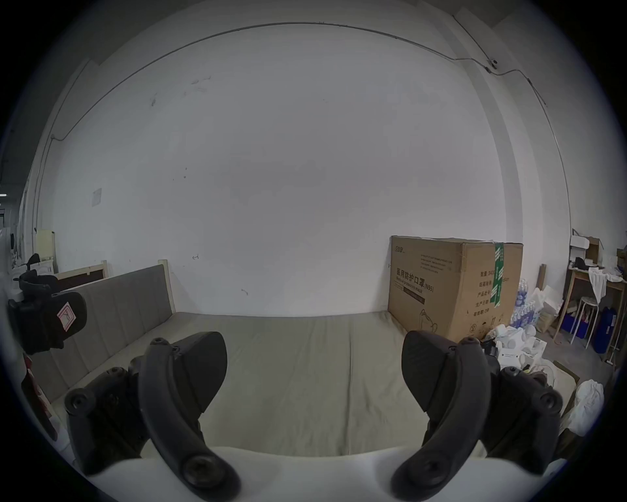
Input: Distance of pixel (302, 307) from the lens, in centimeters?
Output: Somewhere near 111.5 centimeters.
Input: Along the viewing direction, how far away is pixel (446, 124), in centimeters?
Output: Roughly 101.4 centimeters from the viewpoint.
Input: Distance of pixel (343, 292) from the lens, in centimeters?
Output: I'd say 111.9 centimeters.
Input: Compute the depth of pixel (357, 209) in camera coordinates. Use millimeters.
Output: I'd say 1073 millimeters.
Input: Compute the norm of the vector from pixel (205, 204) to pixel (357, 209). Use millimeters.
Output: approx 947 millimeters
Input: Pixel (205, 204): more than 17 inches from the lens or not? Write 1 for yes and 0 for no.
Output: 1
